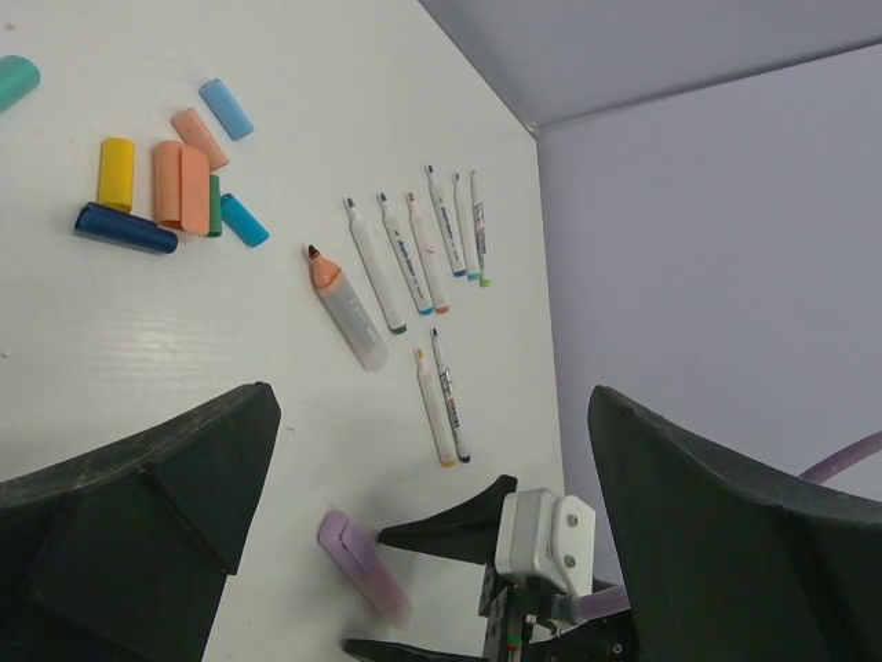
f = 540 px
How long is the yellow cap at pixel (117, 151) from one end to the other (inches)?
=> 1.2
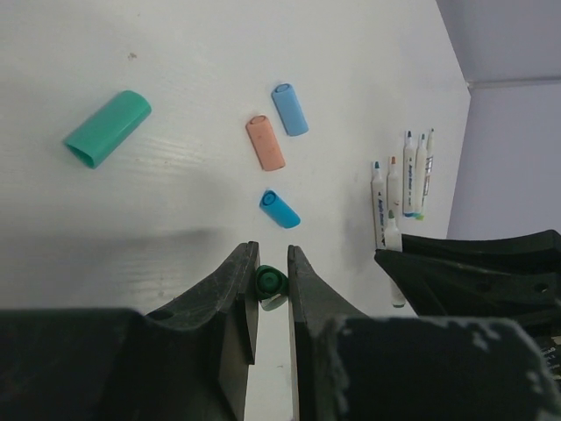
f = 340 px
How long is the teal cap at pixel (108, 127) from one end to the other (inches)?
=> 1.2
